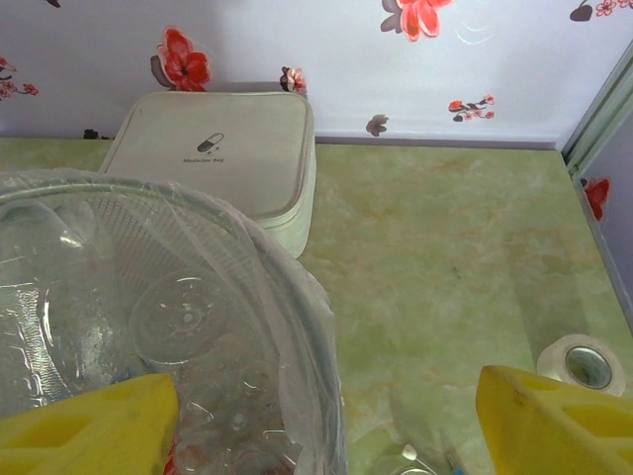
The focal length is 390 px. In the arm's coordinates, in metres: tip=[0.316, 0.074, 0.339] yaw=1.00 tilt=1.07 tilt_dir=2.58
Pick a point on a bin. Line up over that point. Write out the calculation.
Bin: pixel (297, 287)
Spot straight below the gripper: (331, 425)
Gap right in the image ≈ -0.012 m
Gap up in the image ≈ 0.050 m
Image right, in the arm's axes = (cos(yaw), sin(yaw)) = (cos(1.00), sin(1.00)) = (0.540, 0.841)
Image up, in the arm's axes = (-sin(yaw), cos(yaw)) = (-0.841, 0.540)
Move = gap right · image right + gap up · image up = -0.012 · (0.540, 0.841) + 0.050 · (-0.841, 0.540) = (-0.049, 0.017) m
New position = tip + move = (0.316, 0.074) + (-0.049, 0.017) = (0.267, 0.091) m
Distance to move = √((-0.049)² + 0.017²) = 0.052 m
Already lined up (within 0.02 m)? 0.052 ≥ 0.02, so no
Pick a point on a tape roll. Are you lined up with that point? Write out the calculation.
Tape roll: pixel (587, 364)
Spot straight below the gripper: (331, 425)
Gap right in the image ≈ 0.250 m
Gap up in the image ≈ 0.094 m
Image right, in the arm's axes = (cos(yaw), sin(yaw)) = (cos(1.00), sin(1.00)) = (0.540, 0.841)
Image up, in the arm's axes = (-sin(yaw), cos(yaw)) = (-0.841, 0.540)
Move = gap right · image right + gap up · image up = 0.250 · (0.540, 0.841) + 0.094 · (-0.841, 0.540) = (0.056, 0.261) m
New position = tip + move = (0.316, 0.074) + (0.056, 0.261) = (0.372, 0.335) m
Distance to move = √(0.056² + 0.261²) = 0.267 m
Lined up (within 0.02 m)? 0.267 ≥ 0.02, so no
